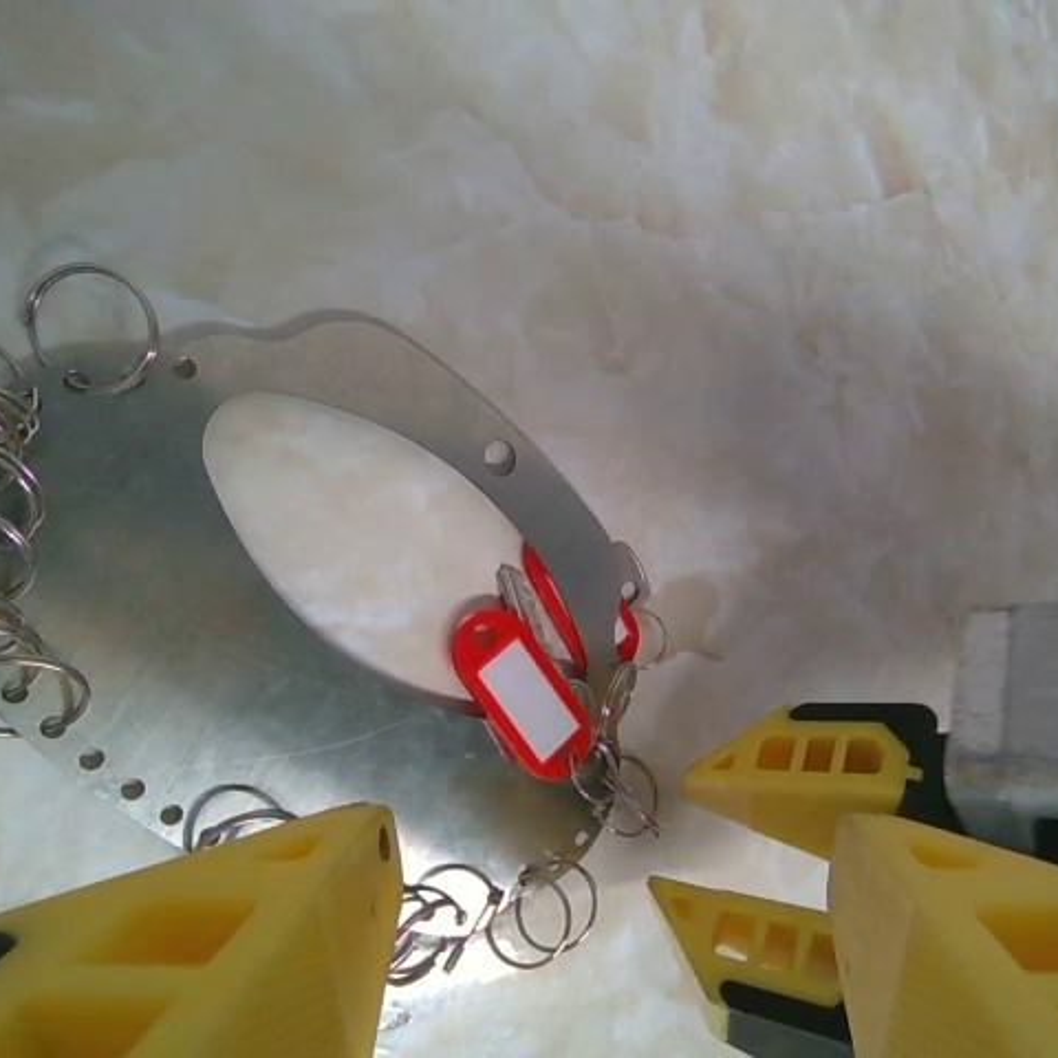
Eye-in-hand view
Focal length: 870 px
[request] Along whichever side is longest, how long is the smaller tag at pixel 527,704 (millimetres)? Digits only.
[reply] 47
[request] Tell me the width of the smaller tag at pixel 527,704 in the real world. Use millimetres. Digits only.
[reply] 22
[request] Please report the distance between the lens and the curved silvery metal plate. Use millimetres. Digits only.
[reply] 183
